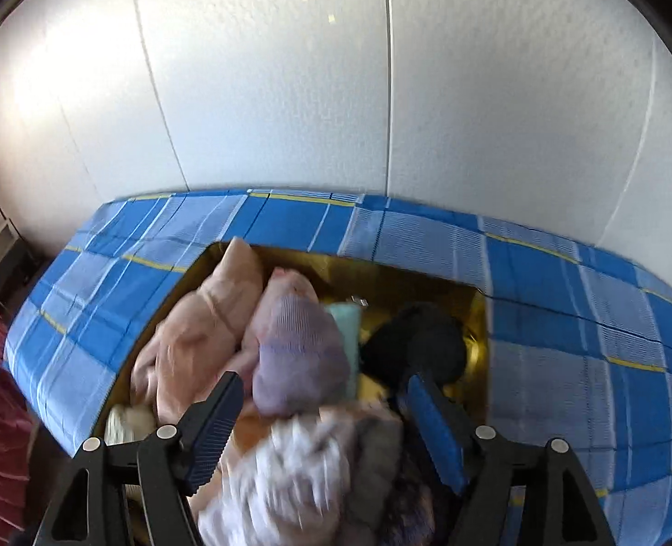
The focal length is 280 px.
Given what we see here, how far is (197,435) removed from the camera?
65 mm

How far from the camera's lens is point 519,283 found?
29.2cm

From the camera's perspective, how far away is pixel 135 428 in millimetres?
151

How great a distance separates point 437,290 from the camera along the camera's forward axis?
0.24 m

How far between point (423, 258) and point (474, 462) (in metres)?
0.29

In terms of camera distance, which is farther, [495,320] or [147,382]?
[495,320]

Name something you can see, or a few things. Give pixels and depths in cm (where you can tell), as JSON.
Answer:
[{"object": "lilac knitted hat", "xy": [298, 355]}, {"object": "pink garment", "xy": [202, 327], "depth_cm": 21.4}, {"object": "gold-lined box", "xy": [422, 285], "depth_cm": 24.9}, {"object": "white panelled wall", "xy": [286, 93]}]

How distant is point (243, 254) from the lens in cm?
27.0

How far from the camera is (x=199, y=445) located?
2.46 inches

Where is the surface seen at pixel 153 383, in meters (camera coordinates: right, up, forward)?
(-0.147, -0.086, 0.178)

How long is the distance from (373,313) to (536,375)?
18.4 centimetres

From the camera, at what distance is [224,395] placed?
0.09m

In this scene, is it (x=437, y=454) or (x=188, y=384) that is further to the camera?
(x=188, y=384)

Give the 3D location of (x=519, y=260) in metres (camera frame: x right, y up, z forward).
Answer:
(0.243, 0.021, 0.317)

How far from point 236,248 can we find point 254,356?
117 millimetres

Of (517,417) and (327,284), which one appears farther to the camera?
(327,284)

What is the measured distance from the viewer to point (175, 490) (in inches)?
1.69

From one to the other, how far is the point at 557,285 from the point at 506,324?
12.2 centimetres
